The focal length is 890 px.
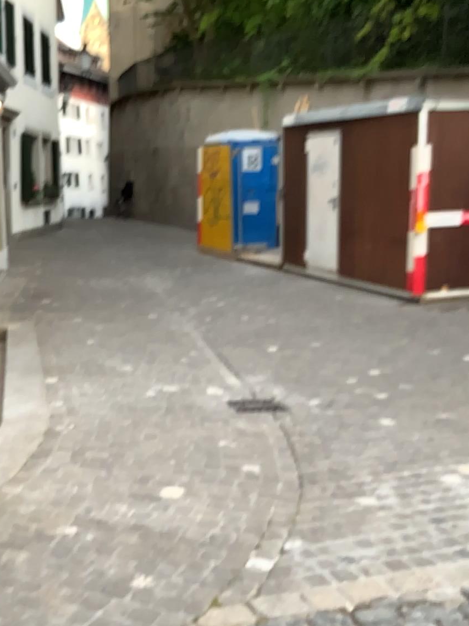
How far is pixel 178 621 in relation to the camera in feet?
10.3

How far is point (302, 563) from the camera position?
3658mm

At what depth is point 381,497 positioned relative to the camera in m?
4.44

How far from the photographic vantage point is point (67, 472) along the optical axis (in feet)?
15.1

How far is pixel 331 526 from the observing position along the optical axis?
160 inches

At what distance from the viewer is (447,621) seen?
318 centimetres

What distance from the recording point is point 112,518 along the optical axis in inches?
159
